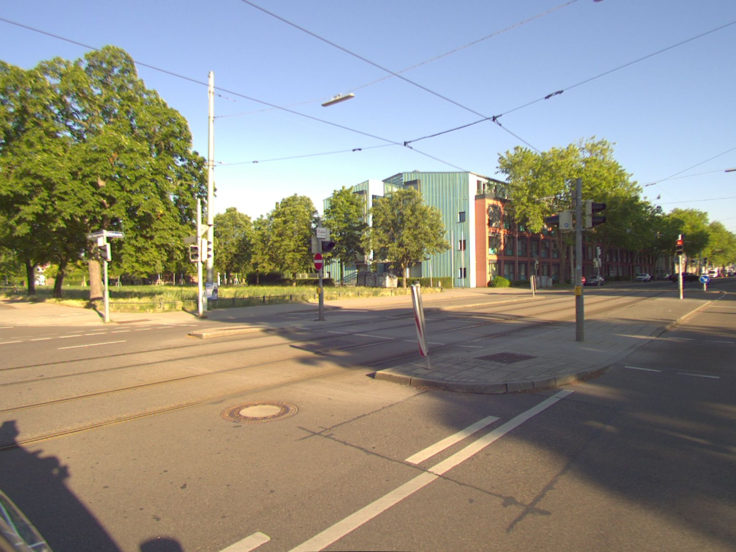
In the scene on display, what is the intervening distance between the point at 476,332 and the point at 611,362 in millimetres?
4419

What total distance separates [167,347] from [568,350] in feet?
27.4

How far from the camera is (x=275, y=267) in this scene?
5777 centimetres

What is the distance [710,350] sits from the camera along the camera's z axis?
929 centimetres

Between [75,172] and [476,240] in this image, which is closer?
[75,172]

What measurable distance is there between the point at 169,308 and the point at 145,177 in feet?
19.4

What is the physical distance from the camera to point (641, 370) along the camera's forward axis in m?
7.38

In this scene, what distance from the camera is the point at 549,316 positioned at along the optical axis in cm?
1663

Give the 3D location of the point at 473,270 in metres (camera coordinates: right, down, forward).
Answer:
(12.31, -0.66, 53.82)

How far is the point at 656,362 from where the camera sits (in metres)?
7.94

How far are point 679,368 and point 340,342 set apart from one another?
6.44 metres

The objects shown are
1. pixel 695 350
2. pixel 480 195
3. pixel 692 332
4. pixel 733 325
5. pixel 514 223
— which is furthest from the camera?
pixel 514 223

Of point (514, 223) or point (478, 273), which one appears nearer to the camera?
point (478, 273)

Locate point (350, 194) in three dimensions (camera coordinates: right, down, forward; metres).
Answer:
(-1.84, -8.19, 47.66)

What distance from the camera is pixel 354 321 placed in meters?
15.2

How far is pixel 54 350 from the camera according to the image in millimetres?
10253

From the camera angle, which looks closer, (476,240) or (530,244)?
(476,240)

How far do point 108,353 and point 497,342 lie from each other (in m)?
8.26

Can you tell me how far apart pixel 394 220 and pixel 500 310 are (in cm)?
2272

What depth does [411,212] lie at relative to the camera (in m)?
39.9

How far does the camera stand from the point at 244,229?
63619 mm

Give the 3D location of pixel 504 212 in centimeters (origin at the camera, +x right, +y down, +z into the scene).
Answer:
(1696, -767, 5702)

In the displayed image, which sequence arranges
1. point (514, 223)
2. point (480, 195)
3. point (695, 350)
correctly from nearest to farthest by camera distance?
1. point (695, 350)
2. point (480, 195)
3. point (514, 223)
